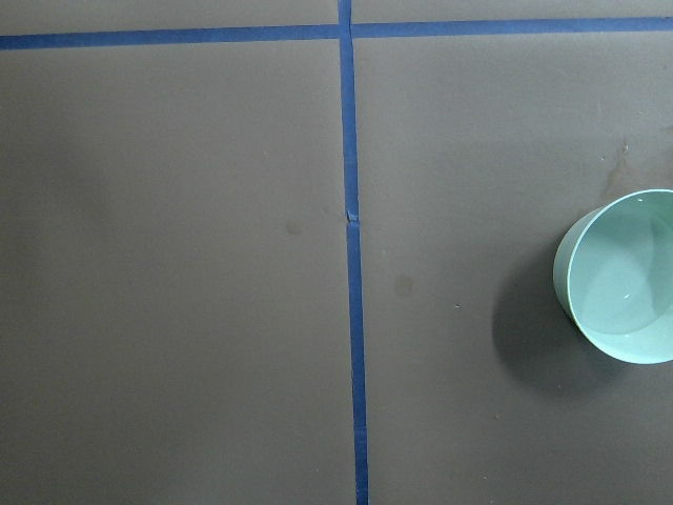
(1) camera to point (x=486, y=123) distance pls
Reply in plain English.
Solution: I'd say 354 mm.
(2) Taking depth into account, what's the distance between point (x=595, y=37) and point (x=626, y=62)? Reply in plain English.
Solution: Around 29 mm, point to point.
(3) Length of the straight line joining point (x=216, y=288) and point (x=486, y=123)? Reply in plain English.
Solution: It comes to 230 mm.
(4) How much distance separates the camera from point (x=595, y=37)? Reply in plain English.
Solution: Roughly 351 mm.
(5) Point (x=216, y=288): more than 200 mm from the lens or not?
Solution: Yes.
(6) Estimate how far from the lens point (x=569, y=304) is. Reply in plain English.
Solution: Maybe 336 mm.
